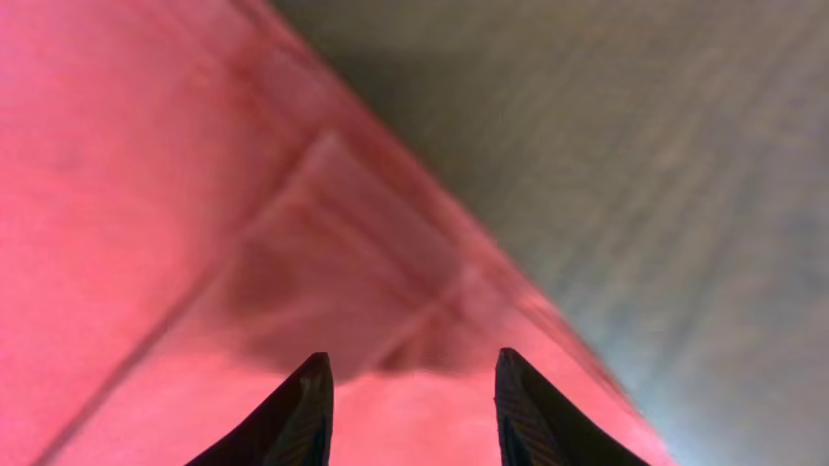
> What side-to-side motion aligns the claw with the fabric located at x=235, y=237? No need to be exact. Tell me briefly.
My estimate is 0.05 m left.
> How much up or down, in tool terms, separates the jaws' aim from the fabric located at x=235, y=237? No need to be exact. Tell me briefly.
A correction of 0.02 m up.
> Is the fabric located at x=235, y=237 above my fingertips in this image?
Yes.
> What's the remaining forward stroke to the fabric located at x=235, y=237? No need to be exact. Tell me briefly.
0.04 m.
